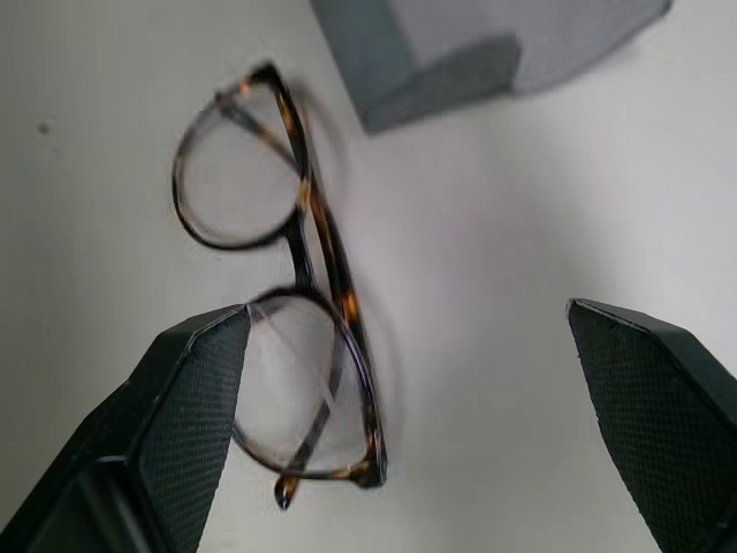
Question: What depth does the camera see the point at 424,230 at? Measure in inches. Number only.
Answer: 6.1

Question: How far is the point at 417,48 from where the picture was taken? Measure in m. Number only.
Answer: 0.161

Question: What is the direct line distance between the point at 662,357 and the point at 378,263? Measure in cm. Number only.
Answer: 9.3

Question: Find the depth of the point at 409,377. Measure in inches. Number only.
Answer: 5.7

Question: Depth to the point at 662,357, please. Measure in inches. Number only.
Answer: 2.8

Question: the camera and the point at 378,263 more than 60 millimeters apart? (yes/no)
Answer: Yes.

